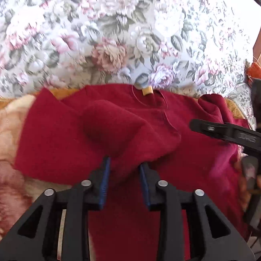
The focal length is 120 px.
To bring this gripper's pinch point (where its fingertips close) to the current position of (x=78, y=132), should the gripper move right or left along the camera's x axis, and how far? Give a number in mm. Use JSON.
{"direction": "left", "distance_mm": 60}

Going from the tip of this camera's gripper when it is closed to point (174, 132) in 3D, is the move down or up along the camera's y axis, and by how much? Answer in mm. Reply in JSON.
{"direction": "up", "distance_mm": 32}

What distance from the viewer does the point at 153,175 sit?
3.41 inches

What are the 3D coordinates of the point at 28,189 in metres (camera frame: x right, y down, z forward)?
(-0.135, 0.079, 0.108)

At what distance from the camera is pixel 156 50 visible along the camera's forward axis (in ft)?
0.869

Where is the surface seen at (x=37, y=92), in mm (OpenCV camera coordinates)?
(-218, -92, 220)

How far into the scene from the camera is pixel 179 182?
0.472 ft

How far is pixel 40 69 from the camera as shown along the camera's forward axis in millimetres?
204

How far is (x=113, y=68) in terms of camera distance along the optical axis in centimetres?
26.5

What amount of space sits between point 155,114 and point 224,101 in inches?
10.04

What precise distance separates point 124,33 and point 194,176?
0.318 m

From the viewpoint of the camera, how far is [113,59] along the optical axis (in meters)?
0.250

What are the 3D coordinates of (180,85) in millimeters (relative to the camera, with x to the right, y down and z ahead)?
(155, -139, 345)

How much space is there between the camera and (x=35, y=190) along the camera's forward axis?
0.113 metres

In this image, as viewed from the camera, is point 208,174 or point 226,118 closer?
point 208,174

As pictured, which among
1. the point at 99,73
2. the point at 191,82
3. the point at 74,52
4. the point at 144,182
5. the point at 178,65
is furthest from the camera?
the point at 191,82

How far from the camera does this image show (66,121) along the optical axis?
157 mm

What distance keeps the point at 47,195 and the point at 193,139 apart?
0.228 metres

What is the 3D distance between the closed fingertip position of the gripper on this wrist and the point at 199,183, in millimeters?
115

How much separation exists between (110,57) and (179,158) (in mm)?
253

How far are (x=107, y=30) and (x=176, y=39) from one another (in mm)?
196

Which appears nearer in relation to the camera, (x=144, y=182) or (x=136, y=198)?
(x=144, y=182)

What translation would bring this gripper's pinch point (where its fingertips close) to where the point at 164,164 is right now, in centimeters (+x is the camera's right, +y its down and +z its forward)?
(5.7, 1.1, 3.7)

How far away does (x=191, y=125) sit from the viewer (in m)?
0.163

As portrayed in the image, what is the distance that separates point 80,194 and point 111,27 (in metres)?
0.314

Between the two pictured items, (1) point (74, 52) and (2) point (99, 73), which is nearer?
(1) point (74, 52)

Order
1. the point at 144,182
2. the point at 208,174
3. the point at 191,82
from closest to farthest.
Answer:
the point at 144,182 → the point at 208,174 → the point at 191,82
